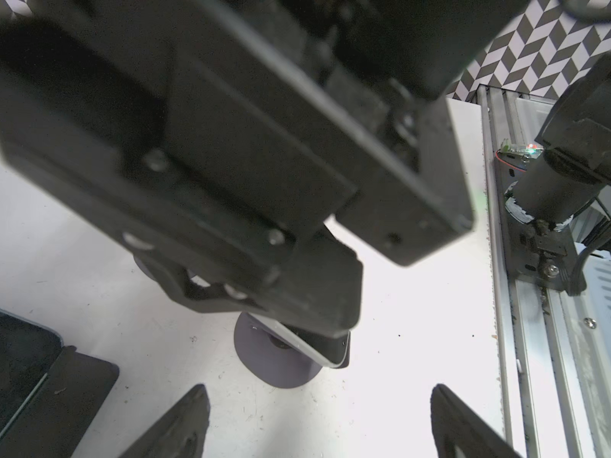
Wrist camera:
the surface at (x=371, y=415) camera distance = 18.0 cm
the surface at (x=148, y=307) behind the surface at (x=359, y=397) (depth) = 3.6 cm
true distance the surface at (x=533, y=334) to the surface at (x=148, y=307) = 34.5 cm
the surface at (x=533, y=334) depth = 22.4 cm
the surface at (x=481, y=321) camera depth = 22.8 cm
3D distance between the surface at (x=481, y=321) and the surface at (x=36, y=212) = 45.8 cm
measured depth of the surface at (x=170, y=355) = 20.0 cm
the surface at (x=36, y=212) depth = 28.1 cm
